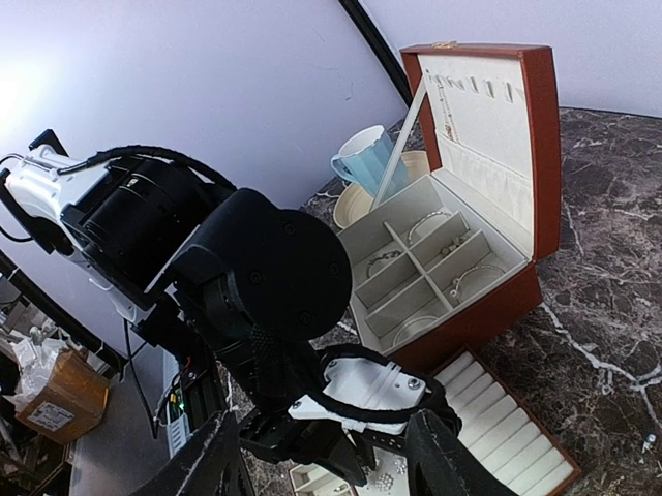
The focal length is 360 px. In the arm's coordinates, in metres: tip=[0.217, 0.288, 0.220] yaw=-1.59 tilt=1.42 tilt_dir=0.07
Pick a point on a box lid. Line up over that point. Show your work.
Box lid: at (488, 118)
Spot straight below the gripper: below the image
Error right in the image ≈ 0.143 m
Error up in the image ≈ 0.253 m
Image right, in the arm's axes = (cos(yaw), sin(yaw)) = (cos(-1.59), sin(-1.59)) = (-0.019, -1.000)
Image up, in the arm's axes = (-sin(yaw), cos(yaw)) = (1.000, -0.019)
Move = error right × image right + error up × image up = 0.143 × (-0.019, -1.000) + 0.253 × (1.000, -0.019) = (0.250, -0.148) m
New position = tip + move = (0.217, 0.288) + (0.250, -0.148) = (0.467, 0.140) m
Distance to move = √(0.250² + (-0.148)²) = 0.291 m
Lined up before moving (within 0.02 m)? 0.291 ≥ 0.02, so no
